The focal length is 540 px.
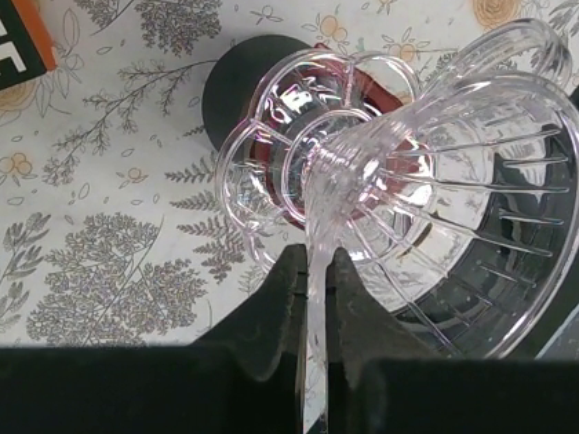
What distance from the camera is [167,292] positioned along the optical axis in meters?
0.38

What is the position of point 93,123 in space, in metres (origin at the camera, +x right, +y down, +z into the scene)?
(-0.118, -0.057, 0.328)

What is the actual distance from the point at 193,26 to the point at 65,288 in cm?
18.8

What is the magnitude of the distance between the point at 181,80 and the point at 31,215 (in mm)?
124

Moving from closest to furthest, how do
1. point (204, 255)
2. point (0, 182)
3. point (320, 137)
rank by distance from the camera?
point (320, 137)
point (0, 182)
point (204, 255)

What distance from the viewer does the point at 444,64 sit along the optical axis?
14.78 inches

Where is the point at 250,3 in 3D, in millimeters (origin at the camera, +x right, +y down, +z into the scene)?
(-24, -131, 325)

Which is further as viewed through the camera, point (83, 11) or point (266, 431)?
point (83, 11)

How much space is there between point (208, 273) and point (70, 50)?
0.557 ft

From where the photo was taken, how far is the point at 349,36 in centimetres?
34.9

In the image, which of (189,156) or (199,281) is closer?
(189,156)

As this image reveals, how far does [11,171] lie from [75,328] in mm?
115

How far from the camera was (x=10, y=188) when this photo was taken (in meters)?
0.33

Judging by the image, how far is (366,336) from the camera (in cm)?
8.4

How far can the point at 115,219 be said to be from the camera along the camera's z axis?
1.159ft

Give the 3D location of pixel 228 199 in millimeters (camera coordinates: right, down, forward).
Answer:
(-28, -8, 251)

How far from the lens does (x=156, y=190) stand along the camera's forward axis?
353mm

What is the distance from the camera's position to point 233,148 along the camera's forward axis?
23.5 centimetres

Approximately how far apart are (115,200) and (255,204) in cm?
13.6

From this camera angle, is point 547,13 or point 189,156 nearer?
point 189,156

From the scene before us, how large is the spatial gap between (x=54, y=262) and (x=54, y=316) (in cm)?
3.9

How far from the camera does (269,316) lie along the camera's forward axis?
0.09 m

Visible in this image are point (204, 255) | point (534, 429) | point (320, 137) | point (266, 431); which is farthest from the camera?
point (204, 255)
